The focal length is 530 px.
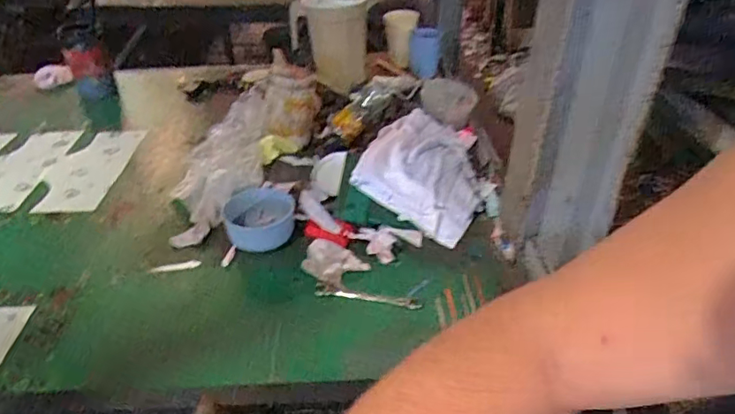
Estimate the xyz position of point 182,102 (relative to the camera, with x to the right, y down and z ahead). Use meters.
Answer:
(-0.458, -0.259, 1.310)

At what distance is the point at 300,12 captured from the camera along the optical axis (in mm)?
1114

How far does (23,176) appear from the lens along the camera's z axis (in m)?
1.03

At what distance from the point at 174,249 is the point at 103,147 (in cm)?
36.8

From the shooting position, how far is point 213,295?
2.451ft

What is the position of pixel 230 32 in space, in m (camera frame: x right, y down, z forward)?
(-0.567, -0.721, 2.188)

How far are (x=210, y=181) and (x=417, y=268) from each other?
383 mm

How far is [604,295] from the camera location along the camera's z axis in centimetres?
32.4

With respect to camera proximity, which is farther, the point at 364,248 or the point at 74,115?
the point at 74,115

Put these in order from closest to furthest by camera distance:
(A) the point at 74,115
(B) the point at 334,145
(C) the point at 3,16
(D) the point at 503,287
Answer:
(D) the point at 503,287 → (B) the point at 334,145 → (A) the point at 74,115 → (C) the point at 3,16

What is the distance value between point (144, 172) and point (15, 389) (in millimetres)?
528

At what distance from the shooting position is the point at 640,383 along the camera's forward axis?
0.30 m

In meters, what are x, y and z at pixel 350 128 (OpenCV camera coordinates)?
(-0.034, -0.153, 1.037)

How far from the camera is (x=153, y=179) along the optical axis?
101.6 centimetres

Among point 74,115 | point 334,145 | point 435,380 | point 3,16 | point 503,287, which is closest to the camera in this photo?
point 435,380

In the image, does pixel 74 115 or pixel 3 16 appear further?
pixel 3 16

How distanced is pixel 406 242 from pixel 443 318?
15.0 cm

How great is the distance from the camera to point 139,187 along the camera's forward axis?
979 millimetres

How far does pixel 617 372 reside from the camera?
1.009 feet

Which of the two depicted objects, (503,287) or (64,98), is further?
(64,98)

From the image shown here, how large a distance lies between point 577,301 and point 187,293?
0.57m

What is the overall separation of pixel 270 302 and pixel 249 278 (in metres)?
0.05

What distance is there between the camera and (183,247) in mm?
829
